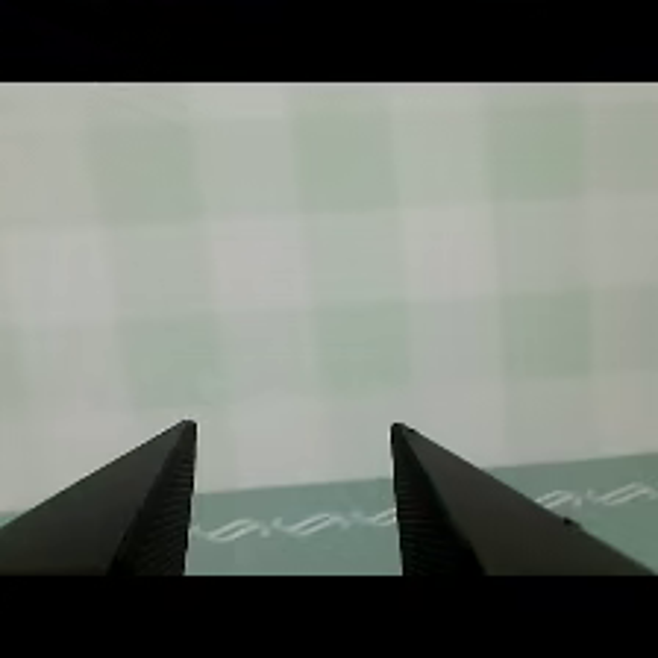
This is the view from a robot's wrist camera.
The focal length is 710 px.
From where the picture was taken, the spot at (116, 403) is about 29.1 cm away.
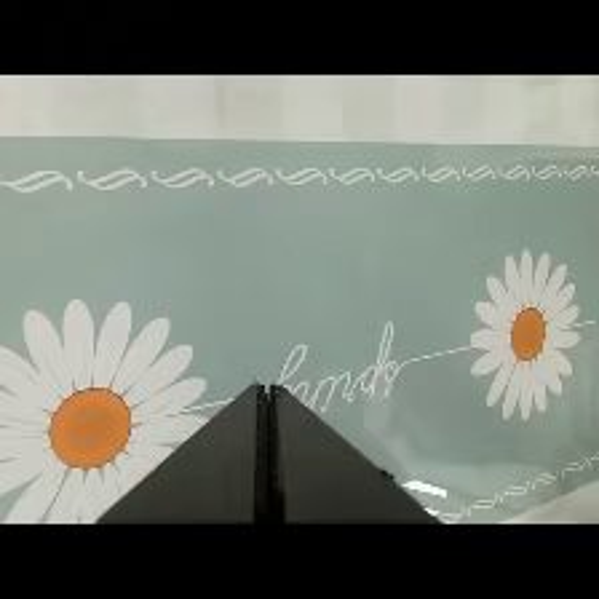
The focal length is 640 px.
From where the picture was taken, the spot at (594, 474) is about 51.5 cm away.
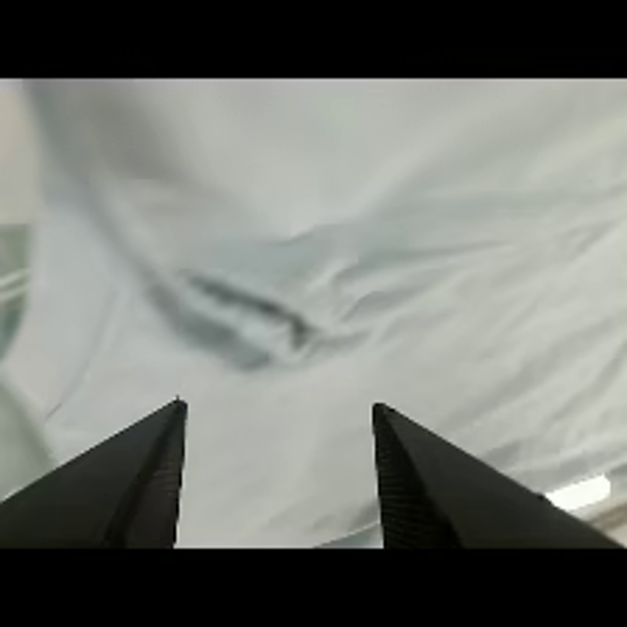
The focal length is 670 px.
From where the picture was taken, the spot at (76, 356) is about 21.6 cm away.
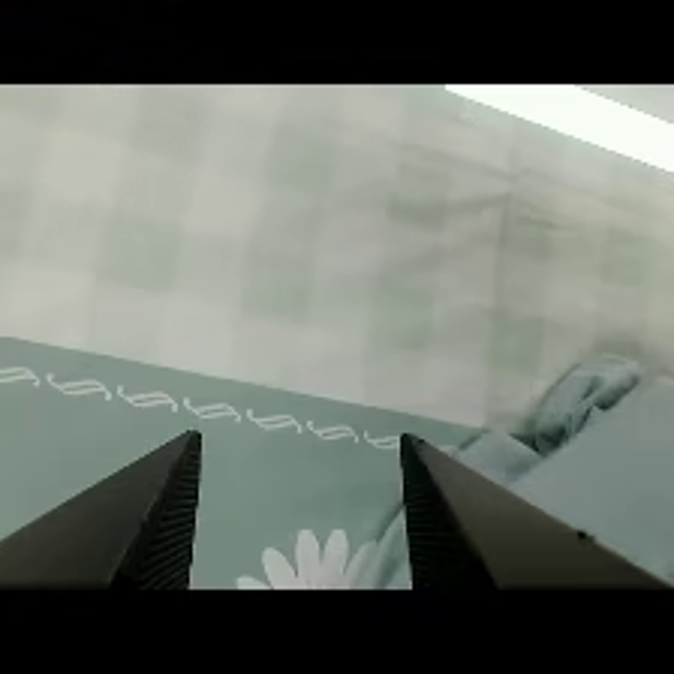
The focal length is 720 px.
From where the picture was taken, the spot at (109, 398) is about 37.0 cm away.
